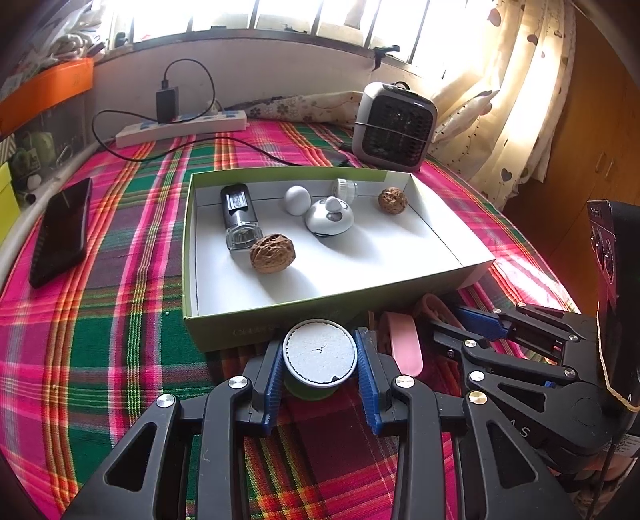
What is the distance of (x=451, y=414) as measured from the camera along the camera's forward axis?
63 mm

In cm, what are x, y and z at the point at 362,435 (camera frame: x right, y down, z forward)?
(2.2, 8.5, 10.7)

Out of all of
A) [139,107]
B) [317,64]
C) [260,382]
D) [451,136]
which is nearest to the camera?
[260,382]

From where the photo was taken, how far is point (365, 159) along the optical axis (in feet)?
1.122

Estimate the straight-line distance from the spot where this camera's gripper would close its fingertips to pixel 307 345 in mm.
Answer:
22

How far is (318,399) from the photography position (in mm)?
111

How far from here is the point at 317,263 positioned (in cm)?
18.1

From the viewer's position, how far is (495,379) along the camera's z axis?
79 mm

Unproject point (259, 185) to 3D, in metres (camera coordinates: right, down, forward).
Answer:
(-0.055, -0.079, 0.211)

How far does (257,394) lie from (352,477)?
73 mm

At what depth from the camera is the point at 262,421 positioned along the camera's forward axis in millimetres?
66

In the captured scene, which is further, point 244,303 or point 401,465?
point 244,303

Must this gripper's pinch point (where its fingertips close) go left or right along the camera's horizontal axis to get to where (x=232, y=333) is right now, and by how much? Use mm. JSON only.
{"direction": "left", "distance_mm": 43}

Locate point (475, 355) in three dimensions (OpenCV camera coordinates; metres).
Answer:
(0.074, 0.040, 0.096)

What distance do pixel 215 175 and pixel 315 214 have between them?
0.094 metres

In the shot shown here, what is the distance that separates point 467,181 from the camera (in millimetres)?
661

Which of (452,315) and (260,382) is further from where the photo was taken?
(452,315)

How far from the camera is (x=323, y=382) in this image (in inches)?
3.83

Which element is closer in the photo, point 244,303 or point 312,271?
point 244,303

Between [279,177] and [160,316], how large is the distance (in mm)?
155

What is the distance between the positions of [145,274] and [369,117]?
0.329 meters

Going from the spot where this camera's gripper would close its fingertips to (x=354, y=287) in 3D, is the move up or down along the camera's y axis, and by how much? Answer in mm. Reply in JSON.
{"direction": "up", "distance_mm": 24}

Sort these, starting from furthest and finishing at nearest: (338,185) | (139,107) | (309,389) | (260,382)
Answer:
(139,107) → (338,185) → (309,389) → (260,382)

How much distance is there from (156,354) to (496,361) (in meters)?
0.178

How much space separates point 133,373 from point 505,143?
1.034m

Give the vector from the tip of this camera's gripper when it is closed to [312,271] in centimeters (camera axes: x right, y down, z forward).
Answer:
(-0.5, -3.6, 4.6)

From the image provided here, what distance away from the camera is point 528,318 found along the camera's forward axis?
12.1 cm
